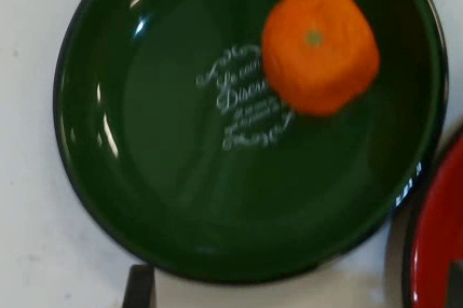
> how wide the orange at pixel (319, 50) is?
About 2.4 in
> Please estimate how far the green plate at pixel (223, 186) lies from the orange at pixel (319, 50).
About 3.9 in
